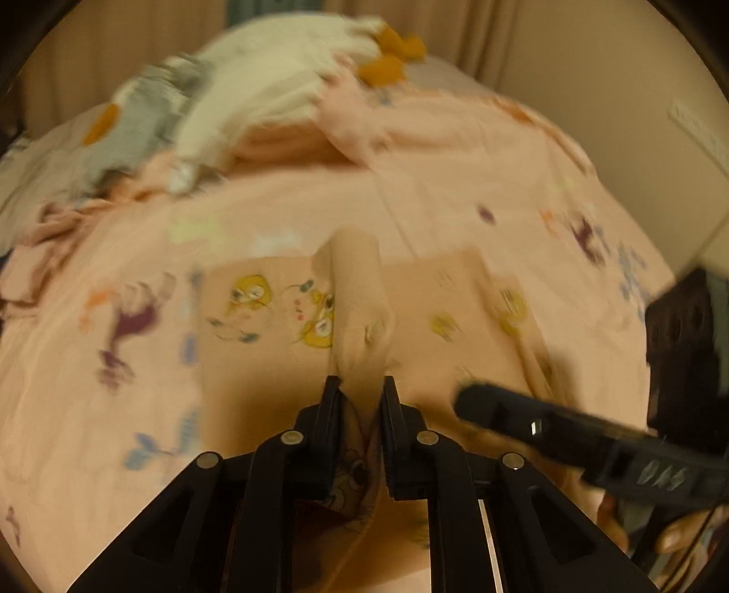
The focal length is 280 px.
farther target (the garment at (273, 310), point (226, 156)):
Point (226, 156).
depth order point (416, 414) vs point (445, 199) - farther:
Point (445, 199).
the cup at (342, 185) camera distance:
Cup not found.
